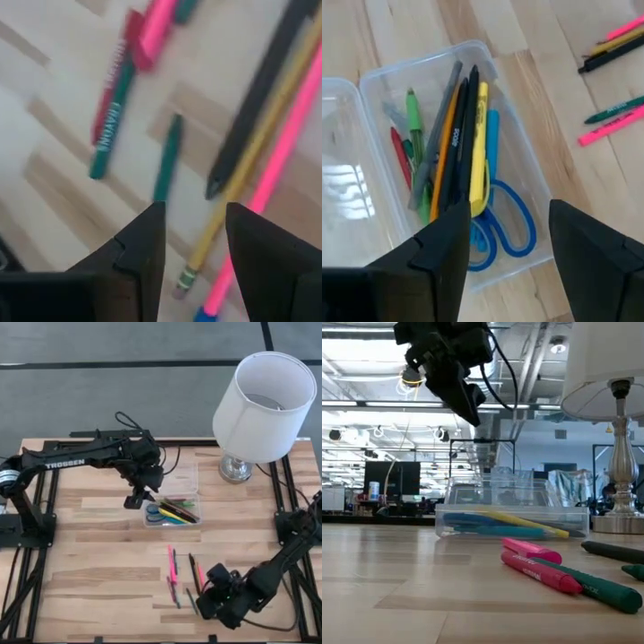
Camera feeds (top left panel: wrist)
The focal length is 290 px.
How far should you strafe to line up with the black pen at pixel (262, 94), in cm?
3.6 centimeters to the right
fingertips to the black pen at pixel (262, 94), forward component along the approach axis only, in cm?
5.2 centimeters
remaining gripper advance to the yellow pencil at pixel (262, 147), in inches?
1.7 inches
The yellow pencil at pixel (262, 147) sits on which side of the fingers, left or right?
right
